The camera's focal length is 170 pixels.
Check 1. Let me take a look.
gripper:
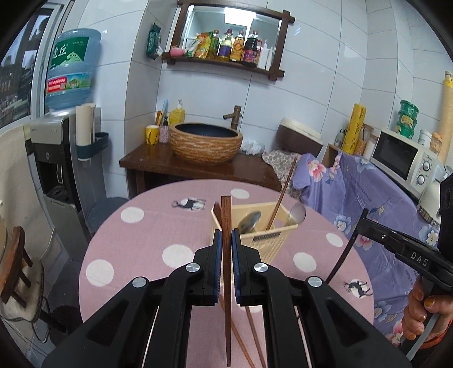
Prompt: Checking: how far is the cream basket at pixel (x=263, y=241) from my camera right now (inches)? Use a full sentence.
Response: From where the picture was taken, the cream basket at pixel (x=263, y=241) is about 10.4 inches away.

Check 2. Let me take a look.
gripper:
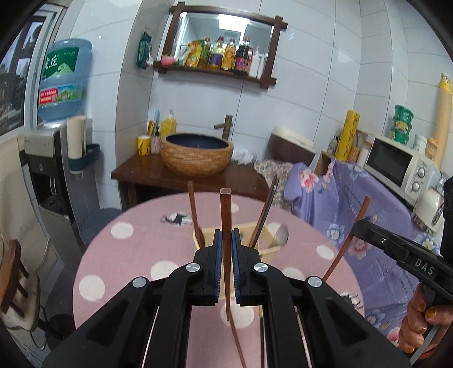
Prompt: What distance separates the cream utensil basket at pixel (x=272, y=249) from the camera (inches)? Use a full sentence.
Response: Along the camera's viewing axis, the cream utensil basket at pixel (x=272, y=249) is 10.6 inches out.

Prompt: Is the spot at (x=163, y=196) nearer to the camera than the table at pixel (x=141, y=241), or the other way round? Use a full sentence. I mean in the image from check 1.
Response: When the table at pixel (x=141, y=241) and the spot at (x=163, y=196) are compared by distance to the camera, the closer is the table at pixel (x=141, y=241).

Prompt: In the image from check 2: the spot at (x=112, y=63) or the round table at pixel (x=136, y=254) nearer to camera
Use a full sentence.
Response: Out of the spot at (x=112, y=63) and the round table at pixel (x=136, y=254), closest to the camera is the round table at pixel (x=136, y=254).

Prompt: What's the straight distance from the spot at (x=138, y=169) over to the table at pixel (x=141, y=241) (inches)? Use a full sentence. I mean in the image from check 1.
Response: The Euclidean distance from the spot at (x=138, y=169) to the table at pixel (x=141, y=241) measures 18.6 inches.

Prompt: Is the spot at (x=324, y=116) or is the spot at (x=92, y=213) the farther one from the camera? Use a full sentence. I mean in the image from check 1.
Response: Of the spot at (x=324, y=116) and the spot at (x=92, y=213), the one sitting further away is the spot at (x=324, y=116).

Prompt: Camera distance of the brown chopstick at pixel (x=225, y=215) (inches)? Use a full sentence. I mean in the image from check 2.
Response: From the lens, the brown chopstick at pixel (x=225, y=215) is about 4.8 inches away.

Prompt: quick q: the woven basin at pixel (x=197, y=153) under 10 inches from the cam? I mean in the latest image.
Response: no

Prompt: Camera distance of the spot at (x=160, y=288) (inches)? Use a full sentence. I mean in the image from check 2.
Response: Looking through the camera, the spot at (x=160, y=288) is about 2.7 inches away.

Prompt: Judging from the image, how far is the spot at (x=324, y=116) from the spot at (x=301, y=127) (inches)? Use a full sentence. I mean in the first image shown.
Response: In the real scene, the spot at (x=324, y=116) and the spot at (x=301, y=127) are separated by 14.0 inches, point to point.

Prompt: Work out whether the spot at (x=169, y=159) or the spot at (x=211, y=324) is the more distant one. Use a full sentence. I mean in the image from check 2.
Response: Depth comparison of the spot at (x=169, y=159) and the spot at (x=211, y=324): the farther is the spot at (x=169, y=159).

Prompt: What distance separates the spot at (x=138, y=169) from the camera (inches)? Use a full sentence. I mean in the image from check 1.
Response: The spot at (x=138, y=169) has a depth from the camera of 28.8 inches.

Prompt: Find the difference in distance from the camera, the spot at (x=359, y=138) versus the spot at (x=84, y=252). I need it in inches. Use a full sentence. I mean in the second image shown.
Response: Relative to the camera, the spot at (x=359, y=138) is deeper than the spot at (x=84, y=252) by 9.1 inches.

